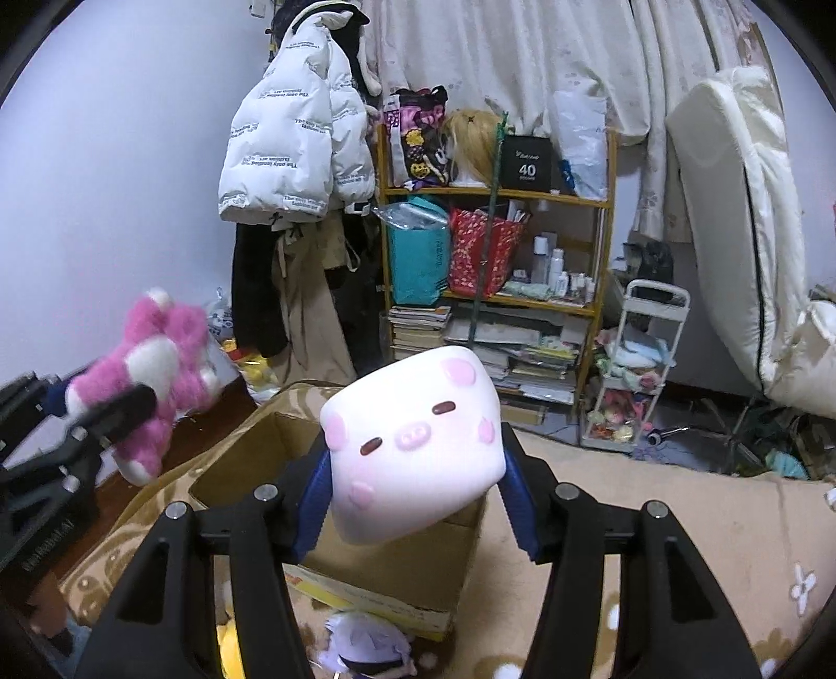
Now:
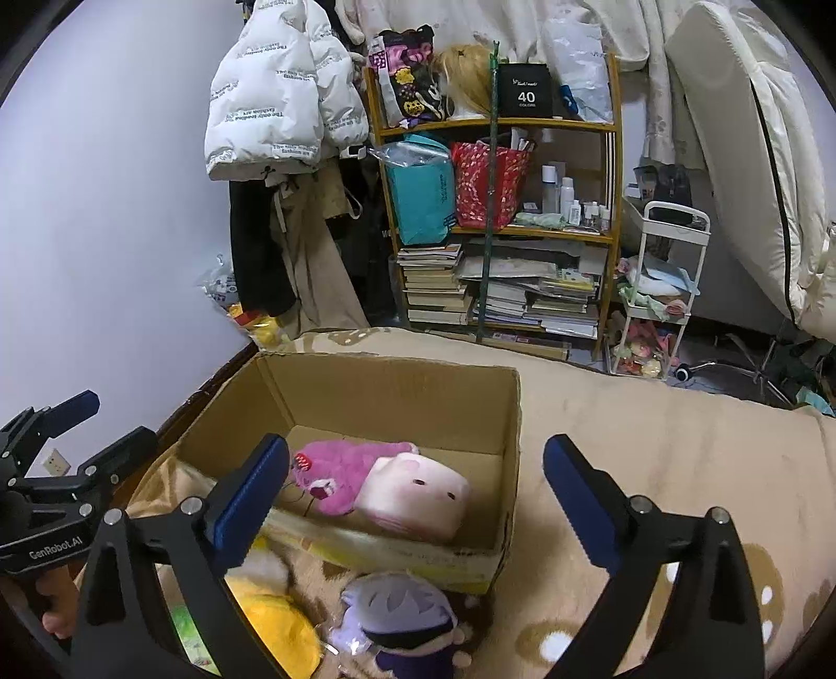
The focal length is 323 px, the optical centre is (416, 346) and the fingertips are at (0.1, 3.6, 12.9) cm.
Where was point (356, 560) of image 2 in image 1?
[337, 600]
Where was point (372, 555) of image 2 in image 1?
[350, 599]
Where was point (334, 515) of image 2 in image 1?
[322, 559]
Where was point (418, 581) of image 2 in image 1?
[386, 624]
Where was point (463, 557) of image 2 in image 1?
[421, 611]
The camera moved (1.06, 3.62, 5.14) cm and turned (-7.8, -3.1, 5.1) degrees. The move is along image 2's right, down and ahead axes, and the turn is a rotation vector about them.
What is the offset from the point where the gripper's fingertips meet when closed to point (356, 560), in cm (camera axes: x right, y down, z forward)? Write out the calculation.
Match in image 1: (337, 600)
Lens distortion: too large to triangulate
Depth by eye ≈ 18.2 cm
Right of the camera ≈ -4.1 cm
Down from the camera ≈ 14.6 cm
Offset = (right, down, depth) - fingertips = (-4.1, 14.6, 18.2) - (0.1, 3.6, 12.9) = (-4.2, 11.0, 5.3) cm
Between the fingers? no
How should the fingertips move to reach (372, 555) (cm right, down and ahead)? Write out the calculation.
Match in image 1: (350, 599)
Lens distortion: too large to triangulate
Depth by eye ≈ 16.0 cm
Right of the camera ≈ -2.6 cm
Down from the camera ≈ 12.4 cm
Offset = (right, down, depth) - fingertips = (-2.6, 12.4, 16.0) - (0.1, 3.6, 12.9) = (-2.7, 8.8, 3.1) cm
Between the fingers? no
